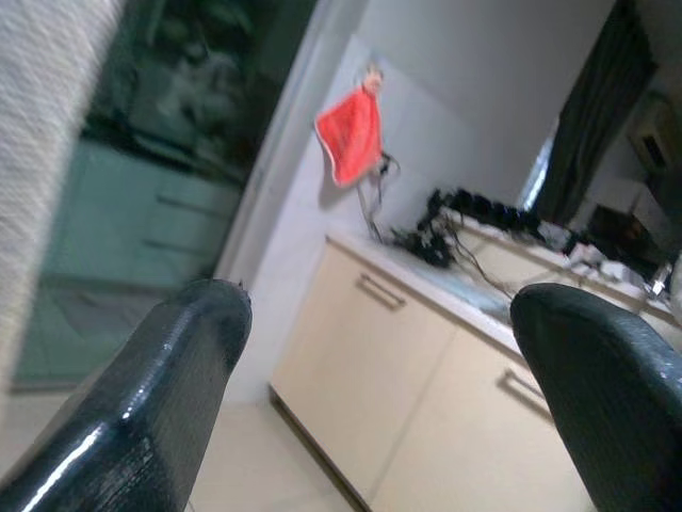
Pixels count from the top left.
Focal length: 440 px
Does pixel [418, 405] or pixel [313, 208] sit farther from the camera? Answer: pixel [313, 208]
Would you say pixel [604, 277] lies more than 70 centimetres from where the camera is? Answer: yes
From the camera, how far is the red cloth at pixel [354, 137]? Roughly is fine. Write numbers in words. Answer: one hundred nineteen centimetres
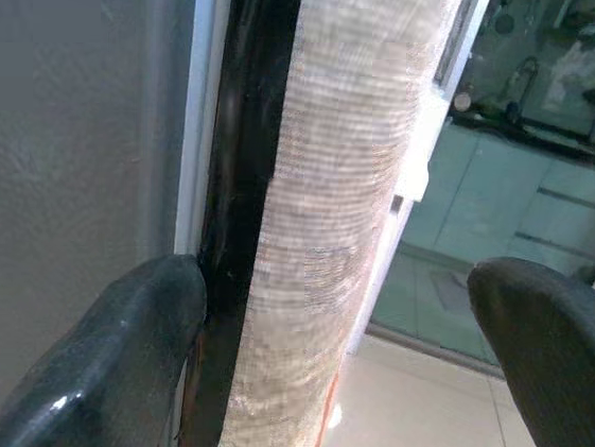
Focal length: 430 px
Does pixel [295, 81] or pixel [65, 274] sit farther from the camera? Answer: pixel [65, 274]
Would you say the cloth at pixel [326, 188] lies more than 3.7 centimetres from where the camera is? Answer: yes
From the camera, how far is pixel [375, 113]? Roughly is fine. Write numbers in words. Answer: eight centimetres
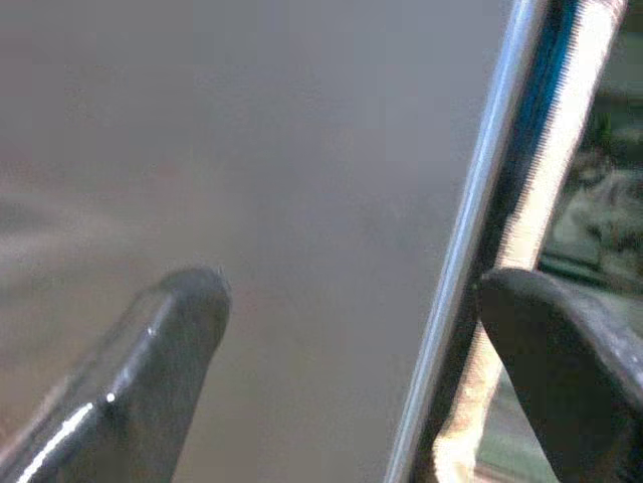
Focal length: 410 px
Does the thin bright metal edge strip at pixel [472, 230] or pixel [543, 423] sit farther from the camera? Answer: the thin bright metal edge strip at pixel [472, 230]
Would you say pixel [306, 288] lies more than 50 centimetres from where the camera is? Answer: no
From the camera, how far is pixel [275, 265]? Roughly is fine. Write numbers in words. Answer: twenty-six centimetres
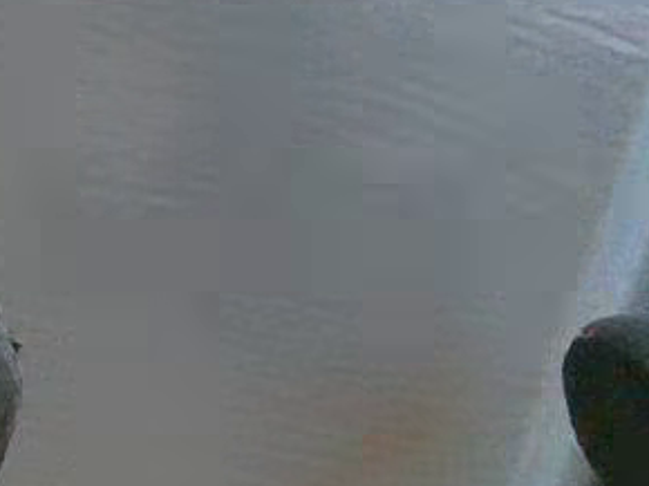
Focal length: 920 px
Would you say the brushed grey door at pixel [175, 57] lies more than 30 centimetres from where the camera is? Answer: no
From the camera, how far is pixel [388, 292]? Roughly is fine. Write numbers in words. Answer: fourteen centimetres
